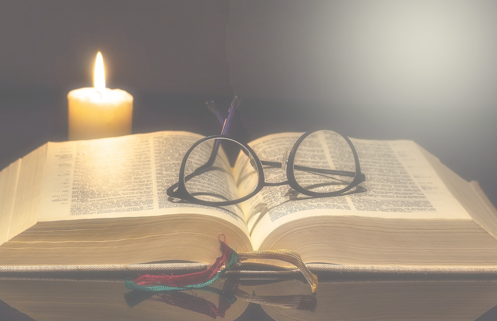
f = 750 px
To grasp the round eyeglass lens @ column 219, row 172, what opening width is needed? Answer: I'd put it at 5.5 centimeters.
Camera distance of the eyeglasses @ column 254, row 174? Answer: 56.3 centimeters or so.
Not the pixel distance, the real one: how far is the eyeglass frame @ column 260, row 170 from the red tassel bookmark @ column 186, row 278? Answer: That's roughly 11.3 centimeters.
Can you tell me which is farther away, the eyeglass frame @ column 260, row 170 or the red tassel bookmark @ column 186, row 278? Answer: That would be the eyeglass frame.
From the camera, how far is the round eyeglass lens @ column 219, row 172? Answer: Its depth is about 56.6 centimeters.
